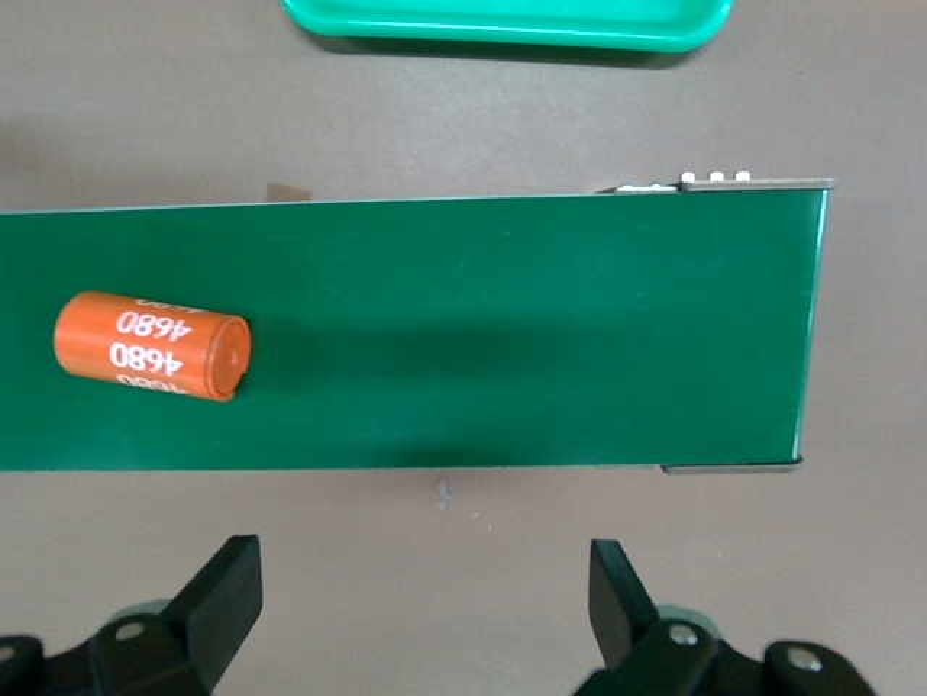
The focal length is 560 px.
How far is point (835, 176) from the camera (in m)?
0.346
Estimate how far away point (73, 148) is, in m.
0.356
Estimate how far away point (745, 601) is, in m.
0.416
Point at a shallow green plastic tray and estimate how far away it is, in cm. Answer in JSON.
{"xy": [506, 32], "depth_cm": 31.0}
